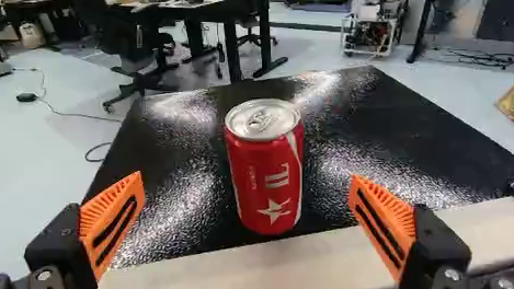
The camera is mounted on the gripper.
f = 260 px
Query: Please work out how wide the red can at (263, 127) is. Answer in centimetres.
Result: around 5.3 cm
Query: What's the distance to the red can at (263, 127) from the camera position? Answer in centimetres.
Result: around 18.3 cm
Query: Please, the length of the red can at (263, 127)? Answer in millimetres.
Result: around 114 mm
